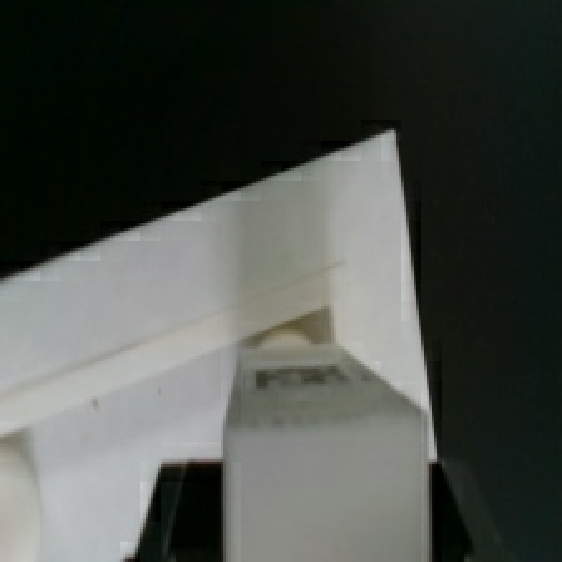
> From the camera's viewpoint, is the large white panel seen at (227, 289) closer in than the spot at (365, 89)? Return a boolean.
true
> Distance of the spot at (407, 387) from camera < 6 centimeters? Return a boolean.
false
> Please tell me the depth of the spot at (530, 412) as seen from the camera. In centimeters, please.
around 15.7 centimeters
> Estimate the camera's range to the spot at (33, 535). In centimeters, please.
around 15.0 centimeters
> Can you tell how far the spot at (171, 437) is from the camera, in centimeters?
around 15.1 centimeters
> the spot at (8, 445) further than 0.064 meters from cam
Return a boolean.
true
